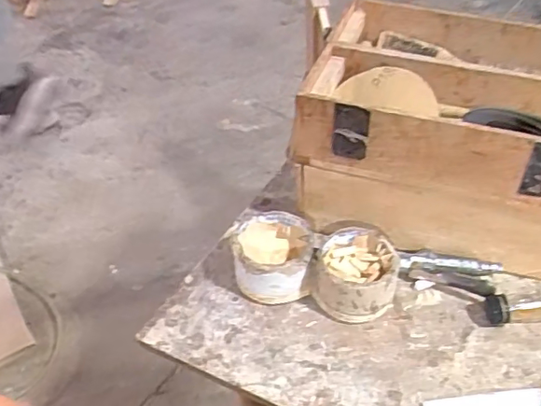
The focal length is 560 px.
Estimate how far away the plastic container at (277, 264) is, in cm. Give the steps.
Opposite edges: (272, 211), (272, 305)
Real size ≈ 10.0 cm
Size in the image = 305 − 211 = 94 px
Distance = focal length × real size ÷ size in the image = 560 × 10.0 ÷ 94 = 59.6 cm
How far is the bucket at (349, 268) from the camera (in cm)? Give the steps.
Opposite edges: (354, 226), (354, 323)
Real size ≈ 10.2 cm
Size in the image = 323 − 226 = 97 px
Distance = focal length × real size ÷ size in the image = 560 × 10.2 ÷ 97 = 58.9 cm
